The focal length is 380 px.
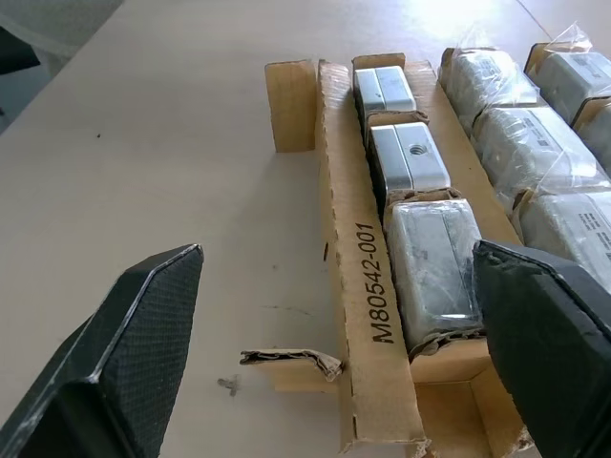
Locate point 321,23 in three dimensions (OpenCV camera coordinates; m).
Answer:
(0.019, -0.176, 0.325)

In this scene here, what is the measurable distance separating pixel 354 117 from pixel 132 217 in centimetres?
12.0

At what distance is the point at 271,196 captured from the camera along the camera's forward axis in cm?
19.4

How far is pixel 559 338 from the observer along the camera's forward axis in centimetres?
6.4

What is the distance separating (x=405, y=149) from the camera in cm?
14.1

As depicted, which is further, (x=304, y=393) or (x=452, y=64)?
(x=452, y=64)

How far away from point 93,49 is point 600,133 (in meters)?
0.366

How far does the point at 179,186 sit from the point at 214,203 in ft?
0.084

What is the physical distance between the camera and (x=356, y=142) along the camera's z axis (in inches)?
6.46

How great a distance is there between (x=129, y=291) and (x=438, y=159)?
0.112m

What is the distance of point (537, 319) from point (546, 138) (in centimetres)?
9.5

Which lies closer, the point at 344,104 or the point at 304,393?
the point at 304,393

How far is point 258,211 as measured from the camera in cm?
18.8

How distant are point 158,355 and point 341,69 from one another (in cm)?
17.6

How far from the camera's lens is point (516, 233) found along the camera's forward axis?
125 millimetres

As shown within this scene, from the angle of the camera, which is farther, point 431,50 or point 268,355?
point 431,50

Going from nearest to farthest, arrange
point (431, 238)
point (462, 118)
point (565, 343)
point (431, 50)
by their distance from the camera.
point (565, 343) → point (431, 238) → point (462, 118) → point (431, 50)

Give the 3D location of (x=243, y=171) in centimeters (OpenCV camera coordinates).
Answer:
(-3.0, -3.1, 20.8)

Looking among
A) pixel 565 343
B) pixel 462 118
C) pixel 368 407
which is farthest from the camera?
pixel 462 118

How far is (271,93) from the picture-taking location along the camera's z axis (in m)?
0.188

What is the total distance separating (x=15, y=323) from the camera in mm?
155

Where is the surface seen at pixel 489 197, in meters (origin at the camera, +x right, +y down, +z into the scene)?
(0.069, -0.011, 0.136)

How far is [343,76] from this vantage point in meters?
0.196
